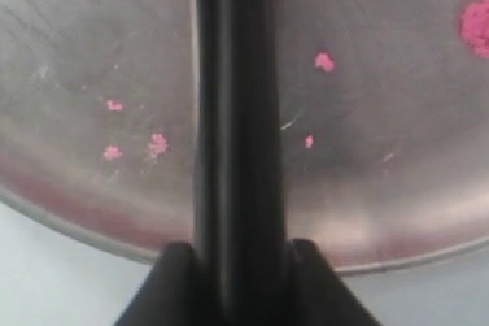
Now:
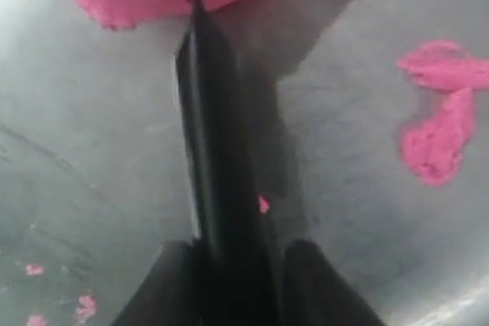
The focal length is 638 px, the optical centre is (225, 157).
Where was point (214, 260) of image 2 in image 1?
on the gripper
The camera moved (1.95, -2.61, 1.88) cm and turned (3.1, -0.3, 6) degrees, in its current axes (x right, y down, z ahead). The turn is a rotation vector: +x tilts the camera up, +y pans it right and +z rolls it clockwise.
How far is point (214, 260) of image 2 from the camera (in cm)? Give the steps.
Same point in image 1: it moves with the camera, so can't triangulate
Depth by eye ≈ 10.9 cm
